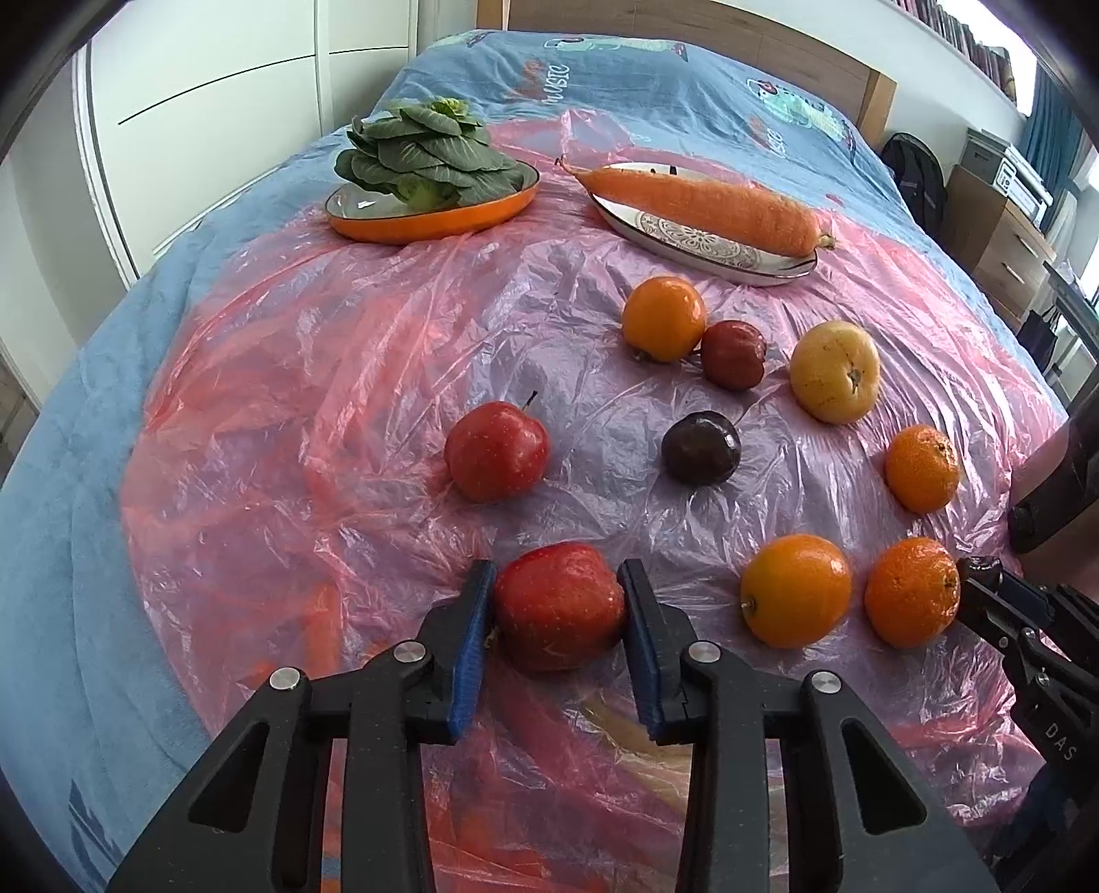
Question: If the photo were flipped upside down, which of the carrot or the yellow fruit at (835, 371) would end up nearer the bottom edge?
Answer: The carrot

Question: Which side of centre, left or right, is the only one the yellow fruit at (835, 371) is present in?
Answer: Right

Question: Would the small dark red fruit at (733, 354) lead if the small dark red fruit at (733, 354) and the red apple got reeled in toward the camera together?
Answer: No

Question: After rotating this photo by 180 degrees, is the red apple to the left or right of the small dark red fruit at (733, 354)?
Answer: Right

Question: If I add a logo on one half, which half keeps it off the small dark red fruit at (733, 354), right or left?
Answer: Left

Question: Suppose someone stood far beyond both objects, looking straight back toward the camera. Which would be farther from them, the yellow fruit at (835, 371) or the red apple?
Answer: The red apple

